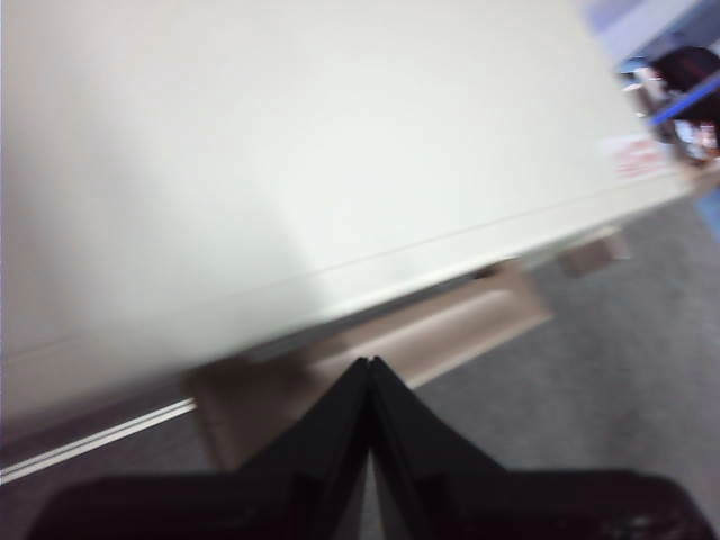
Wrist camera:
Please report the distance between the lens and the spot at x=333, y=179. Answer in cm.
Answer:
16.4cm.
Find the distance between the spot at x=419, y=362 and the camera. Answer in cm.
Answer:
17.7cm.
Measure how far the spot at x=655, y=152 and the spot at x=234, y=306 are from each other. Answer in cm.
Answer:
24.7cm.
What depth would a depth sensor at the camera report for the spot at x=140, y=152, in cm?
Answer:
13.7cm.
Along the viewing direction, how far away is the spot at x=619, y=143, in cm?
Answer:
26.1cm.
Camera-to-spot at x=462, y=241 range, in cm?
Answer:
18.3cm.
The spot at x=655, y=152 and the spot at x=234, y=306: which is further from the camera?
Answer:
The spot at x=655, y=152.
